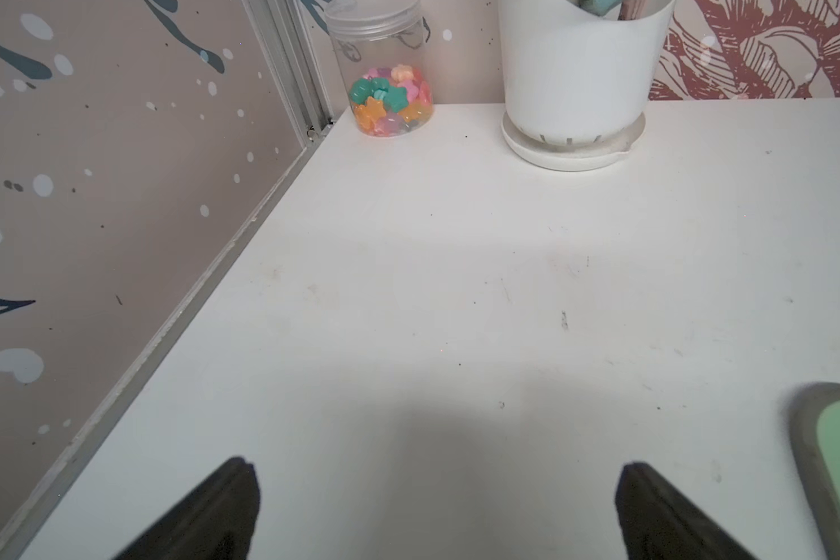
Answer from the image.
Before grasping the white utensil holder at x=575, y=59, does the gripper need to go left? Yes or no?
no

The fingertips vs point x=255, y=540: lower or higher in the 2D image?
In the 2D image, the fingertips appear higher than point x=255, y=540.

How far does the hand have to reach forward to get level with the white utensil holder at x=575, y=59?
Something like 215 mm.

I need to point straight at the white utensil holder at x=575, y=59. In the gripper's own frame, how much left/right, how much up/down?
It's 86 mm right and 87 mm up in the gripper's frame.

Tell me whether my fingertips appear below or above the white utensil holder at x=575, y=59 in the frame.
In the frame, the fingertips are below the white utensil holder at x=575, y=59.

